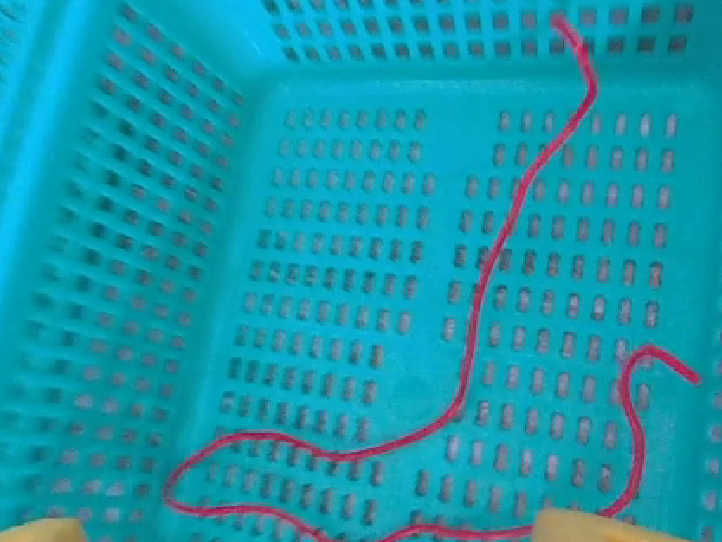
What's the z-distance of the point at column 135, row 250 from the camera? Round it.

26 centimeters.

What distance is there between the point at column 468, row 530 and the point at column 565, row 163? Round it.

15 centimeters.

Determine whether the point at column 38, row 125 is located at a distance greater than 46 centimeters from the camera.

No.

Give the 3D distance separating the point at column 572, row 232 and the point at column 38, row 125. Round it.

20 centimeters.

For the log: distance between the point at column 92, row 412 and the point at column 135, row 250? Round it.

7 centimeters.

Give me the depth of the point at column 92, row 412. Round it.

25 centimeters.

